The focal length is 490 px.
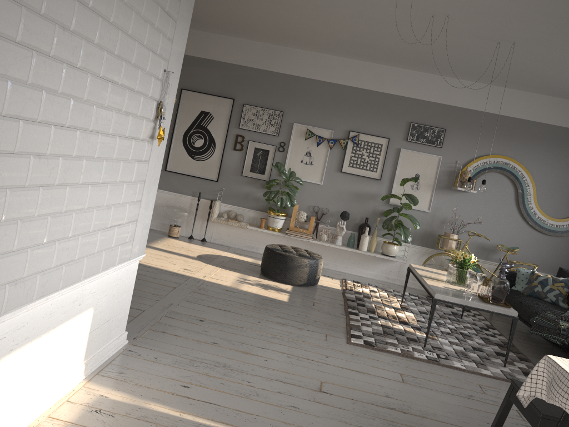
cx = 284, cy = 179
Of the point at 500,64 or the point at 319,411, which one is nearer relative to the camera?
the point at 319,411

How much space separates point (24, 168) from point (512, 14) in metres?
4.03

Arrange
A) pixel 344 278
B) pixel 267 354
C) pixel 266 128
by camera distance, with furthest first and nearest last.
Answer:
pixel 266 128, pixel 344 278, pixel 267 354

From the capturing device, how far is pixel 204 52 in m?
7.21

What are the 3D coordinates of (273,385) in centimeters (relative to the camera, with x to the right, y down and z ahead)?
(-7, 126, 302)

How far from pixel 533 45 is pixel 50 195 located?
15.4ft

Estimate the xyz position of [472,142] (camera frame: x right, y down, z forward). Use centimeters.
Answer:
(262, -52, 687)

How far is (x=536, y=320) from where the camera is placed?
4.91 meters

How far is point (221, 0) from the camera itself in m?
5.52

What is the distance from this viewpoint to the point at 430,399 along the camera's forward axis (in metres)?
3.30

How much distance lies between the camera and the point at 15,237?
1789 mm

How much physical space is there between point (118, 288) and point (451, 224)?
499cm

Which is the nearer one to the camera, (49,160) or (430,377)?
(49,160)

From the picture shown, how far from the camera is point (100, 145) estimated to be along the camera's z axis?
227 cm

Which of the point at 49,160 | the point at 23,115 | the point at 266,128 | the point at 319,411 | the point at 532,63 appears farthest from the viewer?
the point at 266,128

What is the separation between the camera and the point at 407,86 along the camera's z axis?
22.8 feet

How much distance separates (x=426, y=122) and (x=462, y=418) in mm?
4544

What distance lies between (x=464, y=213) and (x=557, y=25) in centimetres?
320

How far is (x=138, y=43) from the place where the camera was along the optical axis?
2.44 metres

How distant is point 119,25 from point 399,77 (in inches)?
211

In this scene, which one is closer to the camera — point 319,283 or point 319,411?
point 319,411

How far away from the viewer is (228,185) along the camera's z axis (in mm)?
7210

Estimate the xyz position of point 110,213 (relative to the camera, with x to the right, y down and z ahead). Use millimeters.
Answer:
(-896, 174, 2528)
